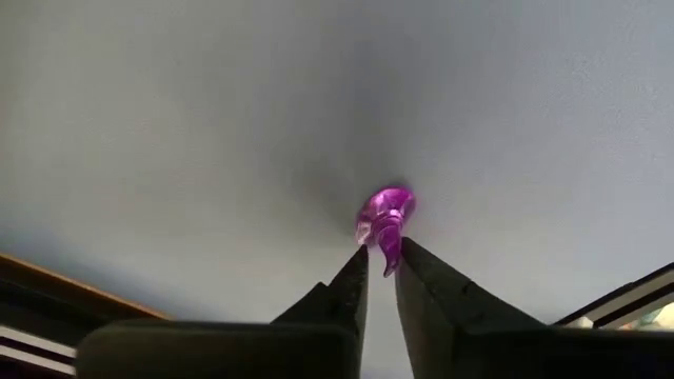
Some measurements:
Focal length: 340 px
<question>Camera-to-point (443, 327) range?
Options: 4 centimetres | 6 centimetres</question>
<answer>6 centimetres</answer>
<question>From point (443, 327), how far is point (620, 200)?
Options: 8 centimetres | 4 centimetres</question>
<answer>8 centimetres</answer>
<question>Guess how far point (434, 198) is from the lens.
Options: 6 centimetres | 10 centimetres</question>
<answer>10 centimetres</answer>
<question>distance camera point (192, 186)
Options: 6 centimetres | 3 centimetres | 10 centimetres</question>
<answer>10 centimetres</answer>
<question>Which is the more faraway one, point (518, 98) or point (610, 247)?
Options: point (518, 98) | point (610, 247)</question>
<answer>point (610, 247)</answer>
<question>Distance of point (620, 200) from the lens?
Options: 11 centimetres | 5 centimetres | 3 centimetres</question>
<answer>11 centimetres</answer>
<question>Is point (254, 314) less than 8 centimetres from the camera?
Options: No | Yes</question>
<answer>No</answer>
